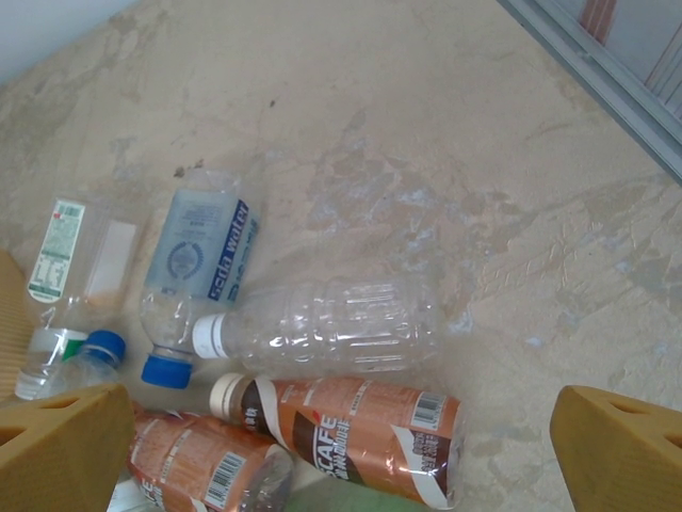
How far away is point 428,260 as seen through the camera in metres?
0.31

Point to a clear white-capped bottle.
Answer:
(331, 325)

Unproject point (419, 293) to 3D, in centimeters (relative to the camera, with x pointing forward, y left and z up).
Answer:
(24.2, -4.7, -2.3)

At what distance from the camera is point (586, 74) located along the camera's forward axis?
1.109 ft

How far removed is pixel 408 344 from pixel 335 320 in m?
0.04

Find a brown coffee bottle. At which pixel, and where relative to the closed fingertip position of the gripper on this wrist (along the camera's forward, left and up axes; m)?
(352, 432), offset (0.132, -0.007, -0.063)

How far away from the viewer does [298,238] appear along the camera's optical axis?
0.34 metres

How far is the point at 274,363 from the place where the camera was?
26.0 cm

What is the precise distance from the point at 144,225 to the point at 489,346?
0.31 meters

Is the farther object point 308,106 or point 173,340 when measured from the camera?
point 308,106

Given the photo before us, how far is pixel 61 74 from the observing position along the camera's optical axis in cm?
49.1

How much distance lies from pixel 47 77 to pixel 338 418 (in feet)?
1.73

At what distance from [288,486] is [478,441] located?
124 millimetres

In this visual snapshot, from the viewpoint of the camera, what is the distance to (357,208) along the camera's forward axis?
0.34m

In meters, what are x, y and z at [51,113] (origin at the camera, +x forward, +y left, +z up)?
(0.471, 0.325, 0.158)

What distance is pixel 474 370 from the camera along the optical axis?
275 millimetres

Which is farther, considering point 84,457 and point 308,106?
point 308,106

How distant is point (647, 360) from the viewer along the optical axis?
253mm

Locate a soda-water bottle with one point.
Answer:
(197, 268)

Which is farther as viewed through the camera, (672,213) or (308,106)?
(308,106)
